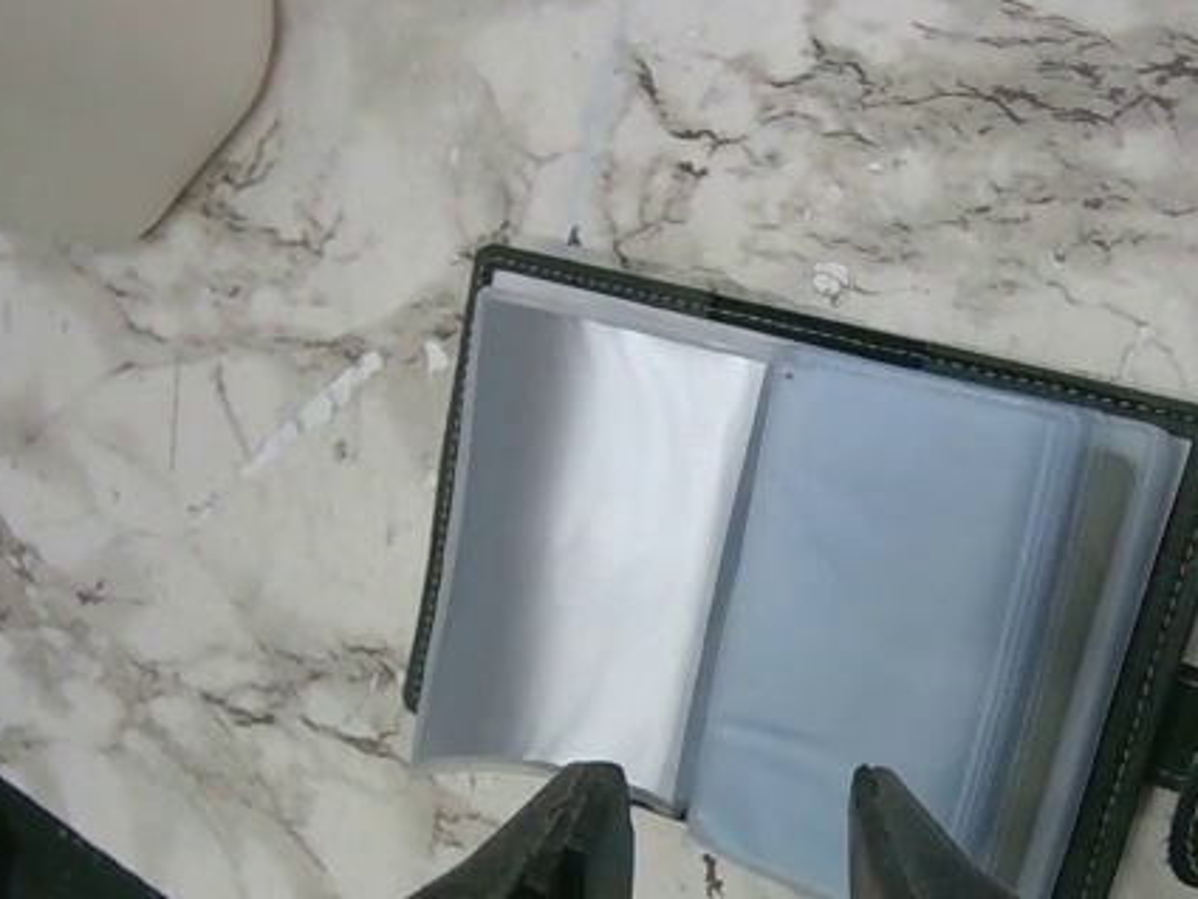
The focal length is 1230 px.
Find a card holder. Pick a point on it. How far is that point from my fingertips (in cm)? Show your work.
Where the fingertips would meet: pixel (734, 791), depth: about 14.9 cm
Card holder: pixel (1066, 711), depth: about 20.2 cm
Ahead = object depth - fingertip depth = 20.2 - 14.9 = 5.3 cm
Right of the fingertips: about 5.3 cm
Down from the fingertips: about -0.6 cm
Total distance = sqrt(ahead^2 + right^2 + down^2) = sqrt(5.3^2 + 5.3^2 + (-0.6)^2) = 7.5 cm
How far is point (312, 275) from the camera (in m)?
0.295
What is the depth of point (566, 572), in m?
0.246
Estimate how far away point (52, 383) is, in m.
0.353
